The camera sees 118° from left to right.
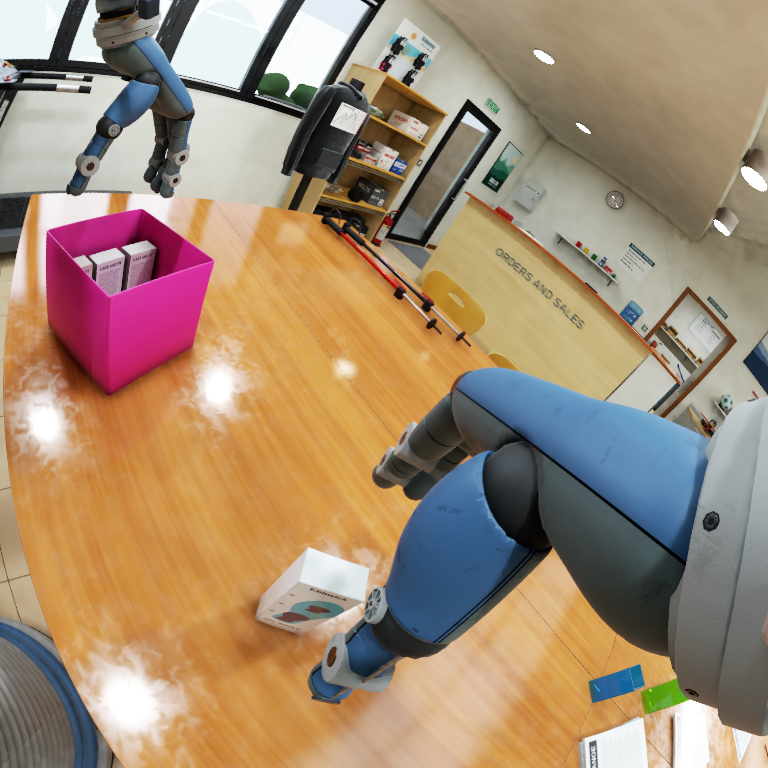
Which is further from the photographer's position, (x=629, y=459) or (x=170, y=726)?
(x=170, y=726)

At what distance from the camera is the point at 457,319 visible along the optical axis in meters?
1.955

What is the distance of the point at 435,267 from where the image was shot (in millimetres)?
3877

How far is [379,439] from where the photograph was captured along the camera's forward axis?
840 mm

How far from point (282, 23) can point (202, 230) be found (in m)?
2.381

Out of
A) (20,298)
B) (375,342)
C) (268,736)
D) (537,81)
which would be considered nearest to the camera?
(268,736)

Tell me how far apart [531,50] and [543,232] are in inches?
136.93

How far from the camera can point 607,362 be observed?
9.420 ft

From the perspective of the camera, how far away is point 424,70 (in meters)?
2.665

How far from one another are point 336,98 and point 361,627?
9.119 feet

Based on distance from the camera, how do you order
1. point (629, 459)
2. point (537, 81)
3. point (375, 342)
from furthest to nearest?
point (537, 81) → point (375, 342) → point (629, 459)

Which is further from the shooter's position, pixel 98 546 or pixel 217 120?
pixel 217 120

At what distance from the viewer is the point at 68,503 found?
0.390 metres

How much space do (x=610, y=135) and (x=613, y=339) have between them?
2.462 m

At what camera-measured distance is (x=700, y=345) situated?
6295 mm

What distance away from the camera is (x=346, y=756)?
32.9cm

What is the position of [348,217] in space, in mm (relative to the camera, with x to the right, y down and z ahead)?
(-364, -1706, 3542)

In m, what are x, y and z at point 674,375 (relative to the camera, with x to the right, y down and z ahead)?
(2.442, -0.071, 2.464)

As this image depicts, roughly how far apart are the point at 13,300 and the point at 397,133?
3932 millimetres

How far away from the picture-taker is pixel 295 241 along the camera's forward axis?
4.573 ft

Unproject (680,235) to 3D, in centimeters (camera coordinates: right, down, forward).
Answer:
(436.0, -218.4, 394.0)

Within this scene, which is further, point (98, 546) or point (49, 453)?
point (49, 453)

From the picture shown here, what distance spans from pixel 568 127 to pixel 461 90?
163.4 cm
